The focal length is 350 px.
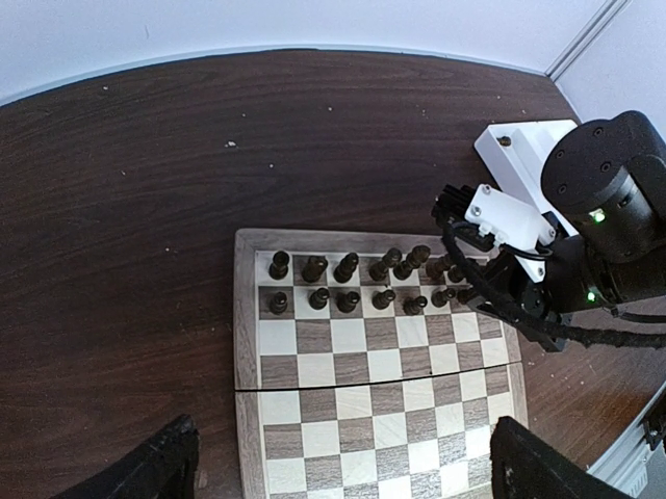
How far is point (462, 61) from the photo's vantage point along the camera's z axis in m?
0.56

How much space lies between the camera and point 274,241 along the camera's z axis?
12.40 inches

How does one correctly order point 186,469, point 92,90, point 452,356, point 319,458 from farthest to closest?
point 92,90 > point 452,356 > point 319,458 > point 186,469

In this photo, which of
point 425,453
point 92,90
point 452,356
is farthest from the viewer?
point 92,90

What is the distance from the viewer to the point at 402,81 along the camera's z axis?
0.49 m

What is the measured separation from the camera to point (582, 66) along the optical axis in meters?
0.62

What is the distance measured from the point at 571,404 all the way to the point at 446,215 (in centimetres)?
33.6

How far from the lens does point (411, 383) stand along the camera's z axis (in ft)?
0.97

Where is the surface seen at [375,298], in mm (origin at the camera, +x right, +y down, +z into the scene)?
(29, 36, 315)

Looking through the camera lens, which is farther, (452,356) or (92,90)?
(92,90)

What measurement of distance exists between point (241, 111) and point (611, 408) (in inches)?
25.60

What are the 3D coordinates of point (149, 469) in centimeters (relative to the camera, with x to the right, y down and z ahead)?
(-4.6, 5.0, 6.4)

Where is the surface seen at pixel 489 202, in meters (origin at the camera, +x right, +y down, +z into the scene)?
(0.105, -0.041, 0.233)

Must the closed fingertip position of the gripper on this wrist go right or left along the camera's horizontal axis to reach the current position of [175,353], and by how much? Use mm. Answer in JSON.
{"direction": "left", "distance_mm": 149}

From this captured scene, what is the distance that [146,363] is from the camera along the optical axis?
268 millimetres

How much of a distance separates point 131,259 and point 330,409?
9.11 inches

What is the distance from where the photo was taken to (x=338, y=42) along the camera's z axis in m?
0.49

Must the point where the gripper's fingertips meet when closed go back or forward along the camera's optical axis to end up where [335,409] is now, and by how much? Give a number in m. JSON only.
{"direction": "forward", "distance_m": 0.180}

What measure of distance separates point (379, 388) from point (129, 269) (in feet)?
0.84

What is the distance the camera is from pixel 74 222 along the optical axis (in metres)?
0.29

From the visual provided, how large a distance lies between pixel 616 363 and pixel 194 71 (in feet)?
2.44

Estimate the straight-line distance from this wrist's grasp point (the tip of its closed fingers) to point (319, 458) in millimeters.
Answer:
196

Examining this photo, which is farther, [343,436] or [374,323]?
[374,323]

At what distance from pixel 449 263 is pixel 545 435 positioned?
0.835ft

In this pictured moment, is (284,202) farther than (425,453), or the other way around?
(284,202)

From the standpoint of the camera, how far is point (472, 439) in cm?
29.1

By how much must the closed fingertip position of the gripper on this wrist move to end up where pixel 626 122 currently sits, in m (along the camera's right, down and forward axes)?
(0.137, -0.120, 0.030)
